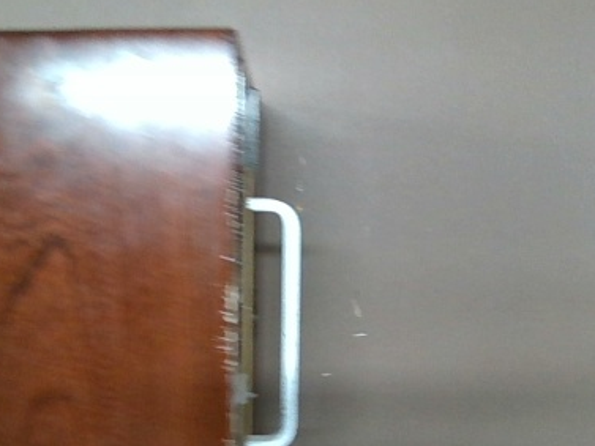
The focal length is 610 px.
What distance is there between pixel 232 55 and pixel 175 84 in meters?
0.034

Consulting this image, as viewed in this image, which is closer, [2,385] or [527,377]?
[2,385]

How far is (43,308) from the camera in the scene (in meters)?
0.337

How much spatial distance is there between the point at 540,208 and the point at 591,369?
0.152 metres

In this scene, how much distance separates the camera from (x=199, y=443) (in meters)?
0.339

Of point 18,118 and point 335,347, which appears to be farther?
point 335,347

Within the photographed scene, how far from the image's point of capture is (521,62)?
550mm

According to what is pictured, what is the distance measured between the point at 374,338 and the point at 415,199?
0.129m

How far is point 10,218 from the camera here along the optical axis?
13.23 inches

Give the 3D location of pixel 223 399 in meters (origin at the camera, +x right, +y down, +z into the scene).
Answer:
(-0.042, 0.101, 0.339)

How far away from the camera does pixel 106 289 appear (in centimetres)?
33.7

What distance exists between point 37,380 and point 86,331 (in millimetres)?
42

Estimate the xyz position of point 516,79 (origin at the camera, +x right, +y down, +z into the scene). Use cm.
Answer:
(18.8, -12.2, 55.1)

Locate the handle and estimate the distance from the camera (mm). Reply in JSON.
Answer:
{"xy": [291, 327], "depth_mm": 413}

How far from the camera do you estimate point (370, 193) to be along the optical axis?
54.9 cm

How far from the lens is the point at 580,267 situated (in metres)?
0.552

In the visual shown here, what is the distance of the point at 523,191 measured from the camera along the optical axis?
21.69 inches
